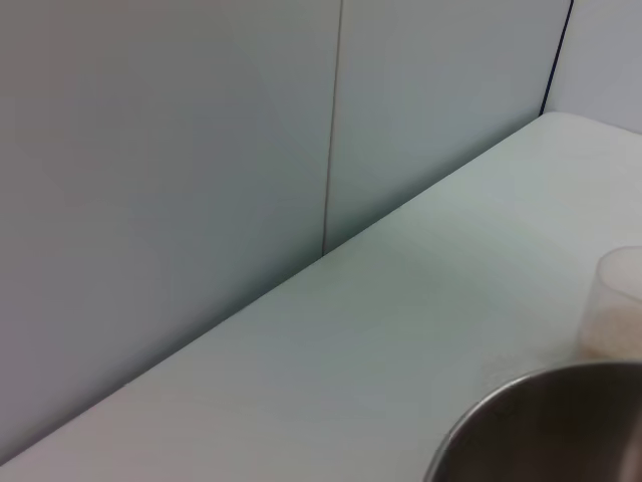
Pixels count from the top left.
Query: Compute the depth of the spot at [130, 328] in camera coordinates. Give it in cm.
Result: 36.6 cm
Query: Which is the more distant of the spot at [255, 76] and the spot at [619, 450]?
Result: the spot at [255, 76]
Query: The spot at [139, 110] and the spot at [431, 192]: which one is nearer to the camera?
Result: the spot at [139, 110]
Query: The spot at [45, 93] and the spot at [295, 342]: which of them is farther from the lens?
Result: the spot at [295, 342]
